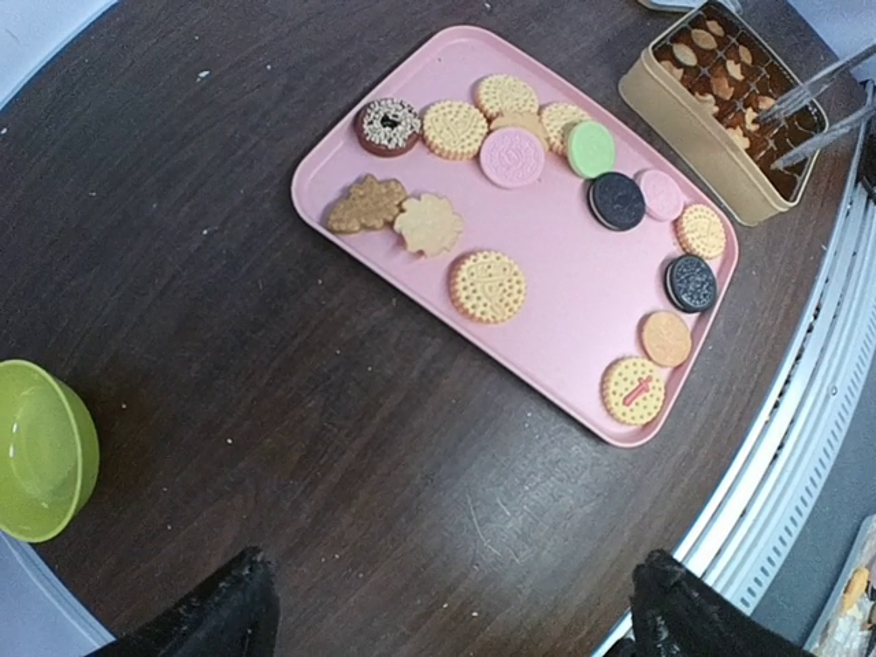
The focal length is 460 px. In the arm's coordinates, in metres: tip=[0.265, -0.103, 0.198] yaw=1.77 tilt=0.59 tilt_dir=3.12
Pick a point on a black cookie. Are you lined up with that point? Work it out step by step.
Black cookie: pixel (616, 199)
Spot straight below the gripper: (409, 472)
Error right in the picture ≈ 0.146 m
Error up in the picture ≈ 0.193 m
Picture right, in the arm's axes = (cos(yaw), sin(yaw)) = (cos(1.77), sin(1.77)) = (-0.198, 0.980)
Picture up, in the arm's axes = (-sin(yaw), cos(yaw)) = (-0.980, -0.198)
Move = error right × picture right + error up × picture up = 0.146 × (-0.198, 0.980) + 0.193 × (-0.980, -0.198) = (-0.218, 0.105) m
Target = tip + move = (0.265, -0.103) + (-0.218, 0.105) = (0.047, 0.002) m
Length of the move = √((-0.218)² + 0.105²) = 0.242 m
Lined up (within 0.02 m)? 0.242 ≥ 0.02, so no
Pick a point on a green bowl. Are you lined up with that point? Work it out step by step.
Green bowl: pixel (59, 431)
Spot straight below the gripper: (409, 472)
Error right in the picture ≈ -0.251 m
Error up in the picture ≈ 0.011 m
Picture right, in the arm's axes = (cos(yaw), sin(yaw)) = (cos(1.77), sin(1.77)) = (-0.198, 0.980)
Picture up, in the arm's axes = (-sin(yaw), cos(yaw)) = (-0.980, -0.198)
Move = error right × picture right + error up × picture up = -0.251 × (-0.198, 0.980) + 0.011 × (-0.980, -0.198) = (0.039, -0.248) m
Target = tip + move = (0.265, -0.103) + (0.039, -0.248) = (0.304, -0.351) m
Length of the move = √(0.039² + (-0.248)²) = 0.251 m
Lined up (within 0.02 m)? 0.251 ≥ 0.02, so no
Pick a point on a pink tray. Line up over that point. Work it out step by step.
Pink tray: pixel (594, 279)
Spot straight below the gripper: (409, 472)
Error right in the picture ≈ 0.128 m
Error up in the picture ≈ 0.131 m
Picture right, in the arm's axes = (cos(yaw), sin(yaw)) = (cos(1.77), sin(1.77)) = (-0.198, 0.980)
Picture up, in the arm's axes = (-sin(yaw), cos(yaw)) = (-0.980, -0.198)
Move = error right × picture right + error up × picture up = 0.128 × (-0.198, 0.980) + 0.131 × (-0.980, -0.198) = (-0.154, 0.100) m
Target = tip + move = (0.265, -0.103) + (-0.154, 0.100) = (0.111, -0.003) m
Length of the move = √((-0.154)² + 0.100²) = 0.184 m
Already lined up (within 0.02 m)? 0.184 ≥ 0.02, so no
